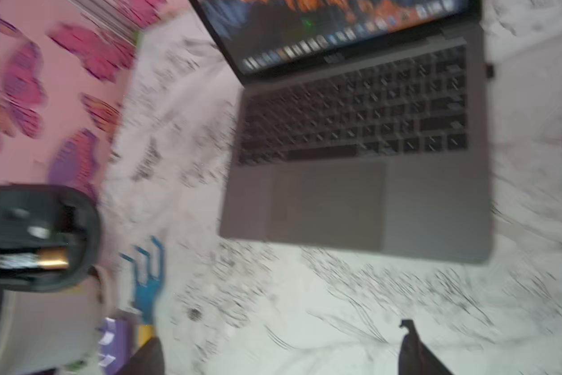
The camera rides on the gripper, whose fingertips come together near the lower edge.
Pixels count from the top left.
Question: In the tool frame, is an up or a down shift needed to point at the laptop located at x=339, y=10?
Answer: Up.

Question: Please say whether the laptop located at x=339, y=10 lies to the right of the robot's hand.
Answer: Yes.

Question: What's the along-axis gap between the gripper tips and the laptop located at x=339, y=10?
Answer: Approx. 30.6 centimeters.

